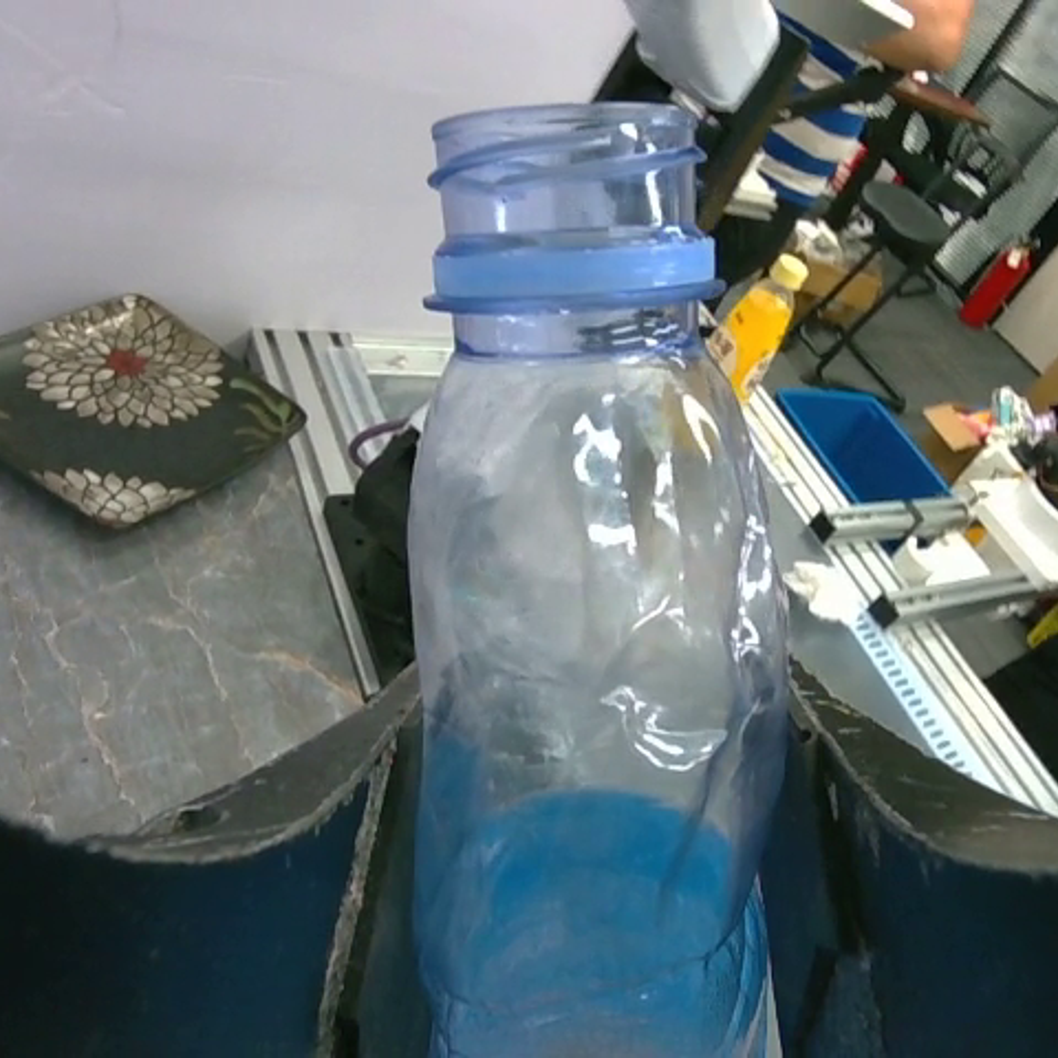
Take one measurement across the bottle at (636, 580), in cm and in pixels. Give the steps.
Actual span ≈ 4.2 cm
Endpoints: (411, 584), (779, 578)
Apparent span = √((779 − 411)² + (584 − 578)²) = 368 px
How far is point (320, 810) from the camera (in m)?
0.073
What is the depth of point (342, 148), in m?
0.685
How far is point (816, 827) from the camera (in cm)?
9.1
